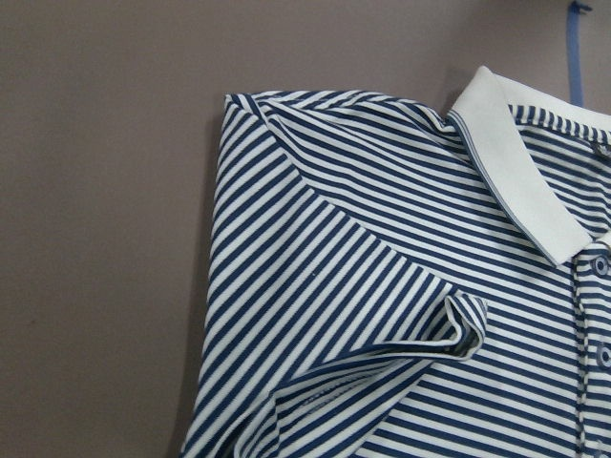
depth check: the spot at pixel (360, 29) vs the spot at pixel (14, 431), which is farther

spot at pixel (360, 29)

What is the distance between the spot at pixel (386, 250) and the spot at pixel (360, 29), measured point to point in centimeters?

13.8

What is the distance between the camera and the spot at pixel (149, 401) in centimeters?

17.3

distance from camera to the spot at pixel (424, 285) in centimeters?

21.2

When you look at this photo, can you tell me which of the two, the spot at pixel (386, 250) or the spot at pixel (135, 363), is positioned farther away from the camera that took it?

spot at pixel (386, 250)

